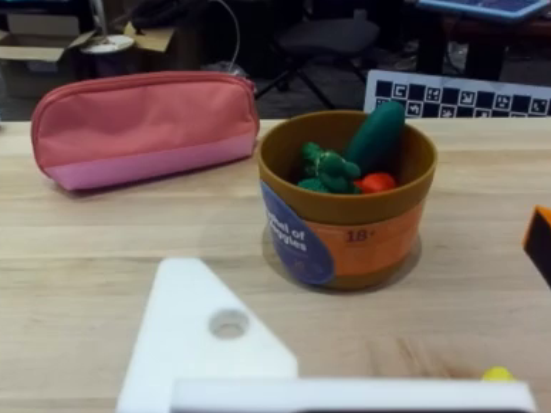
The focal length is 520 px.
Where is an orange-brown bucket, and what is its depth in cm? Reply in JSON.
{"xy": [342, 202], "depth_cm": 35.5}
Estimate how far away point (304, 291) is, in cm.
41.0
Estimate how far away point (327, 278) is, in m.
0.402
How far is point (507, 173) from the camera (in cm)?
55.6
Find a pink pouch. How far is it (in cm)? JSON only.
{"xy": [145, 124], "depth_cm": 53.6}
